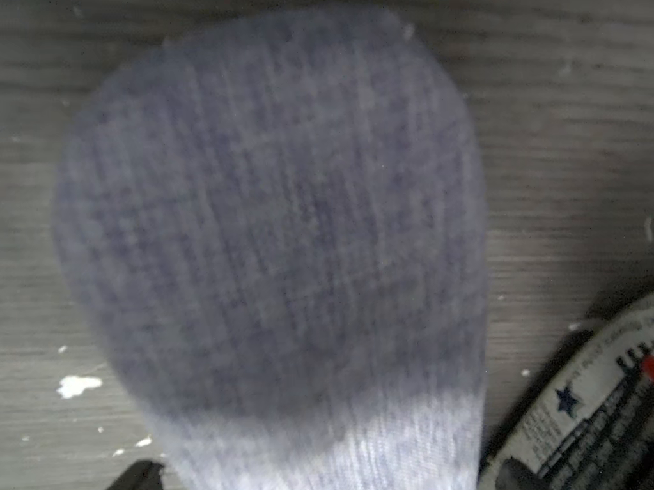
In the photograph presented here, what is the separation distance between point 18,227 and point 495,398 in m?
0.132

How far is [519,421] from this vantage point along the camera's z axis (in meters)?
0.144

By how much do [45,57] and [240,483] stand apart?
71 mm

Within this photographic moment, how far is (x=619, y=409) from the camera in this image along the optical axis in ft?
0.327

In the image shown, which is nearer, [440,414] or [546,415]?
[440,414]

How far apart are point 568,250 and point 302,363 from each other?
7.5cm

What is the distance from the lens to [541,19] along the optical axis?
71 mm

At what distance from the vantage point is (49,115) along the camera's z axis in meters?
0.068

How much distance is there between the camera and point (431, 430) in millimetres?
79

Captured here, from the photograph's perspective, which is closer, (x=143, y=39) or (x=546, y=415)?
(x=143, y=39)

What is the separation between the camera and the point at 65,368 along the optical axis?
3.94 inches

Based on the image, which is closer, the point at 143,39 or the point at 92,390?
the point at 143,39

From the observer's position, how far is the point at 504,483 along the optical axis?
0.308 feet

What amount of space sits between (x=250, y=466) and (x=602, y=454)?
0.084 m

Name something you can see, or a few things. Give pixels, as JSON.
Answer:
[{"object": "lavender glasses case", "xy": [270, 274]}]

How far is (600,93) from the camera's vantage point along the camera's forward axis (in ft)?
0.264

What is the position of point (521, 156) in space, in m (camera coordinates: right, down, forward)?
(0.038, -0.016, 0.086)

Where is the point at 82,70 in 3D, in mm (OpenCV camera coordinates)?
(-37, -25, 65)
